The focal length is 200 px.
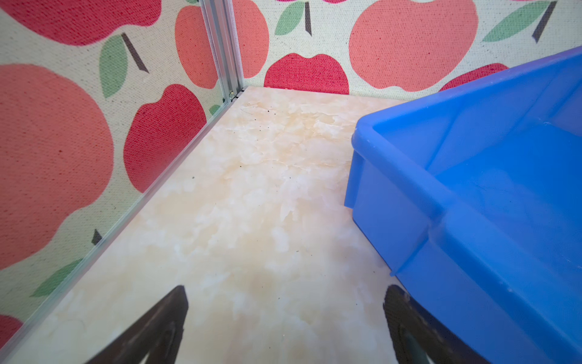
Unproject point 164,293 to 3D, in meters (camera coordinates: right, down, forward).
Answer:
(-0.099, 0.087, 0.164)

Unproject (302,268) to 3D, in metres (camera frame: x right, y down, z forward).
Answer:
(0.013, 0.071, 0.171)

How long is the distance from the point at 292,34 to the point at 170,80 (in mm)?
229

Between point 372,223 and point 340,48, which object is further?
point 340,48

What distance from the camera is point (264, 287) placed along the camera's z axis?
0.162 metres

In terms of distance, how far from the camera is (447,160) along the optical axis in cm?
22.0

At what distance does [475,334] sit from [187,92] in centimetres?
42.5

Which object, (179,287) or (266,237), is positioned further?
(266,237)

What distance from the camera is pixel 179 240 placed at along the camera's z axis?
0.195m

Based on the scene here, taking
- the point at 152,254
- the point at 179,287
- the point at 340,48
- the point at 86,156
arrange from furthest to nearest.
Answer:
1. the point at 340,48
2. the point at 86,156
3. the point at 152,254
4. the point at 179,287

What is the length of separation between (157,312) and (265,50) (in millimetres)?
441

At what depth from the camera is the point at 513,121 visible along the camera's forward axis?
23.8 centimetres

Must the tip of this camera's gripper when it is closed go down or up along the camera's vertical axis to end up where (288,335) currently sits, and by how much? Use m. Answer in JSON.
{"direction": "down", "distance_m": 0.051}

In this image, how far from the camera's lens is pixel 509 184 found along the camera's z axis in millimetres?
214

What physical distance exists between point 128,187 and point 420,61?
1.630 feet

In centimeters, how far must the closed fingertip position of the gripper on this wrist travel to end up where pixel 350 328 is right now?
8.1

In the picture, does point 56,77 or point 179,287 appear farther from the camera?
point 56,77

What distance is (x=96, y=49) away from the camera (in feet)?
0.709

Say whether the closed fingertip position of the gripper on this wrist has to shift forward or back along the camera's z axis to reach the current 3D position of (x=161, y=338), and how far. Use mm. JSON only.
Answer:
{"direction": "back", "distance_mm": 17}

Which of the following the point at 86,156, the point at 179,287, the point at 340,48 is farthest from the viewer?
the point at 340,48

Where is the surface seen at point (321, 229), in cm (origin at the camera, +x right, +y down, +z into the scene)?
(3.3, 4.5, 19.3)

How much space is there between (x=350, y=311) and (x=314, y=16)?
1.345 ft

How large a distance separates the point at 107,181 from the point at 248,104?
0.231m

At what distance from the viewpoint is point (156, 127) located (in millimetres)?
302

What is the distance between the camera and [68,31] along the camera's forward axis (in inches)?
7.56

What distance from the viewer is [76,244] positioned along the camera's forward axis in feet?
0.737

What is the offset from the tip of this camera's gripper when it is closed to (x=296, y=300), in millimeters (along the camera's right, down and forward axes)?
(8, 37, 61)
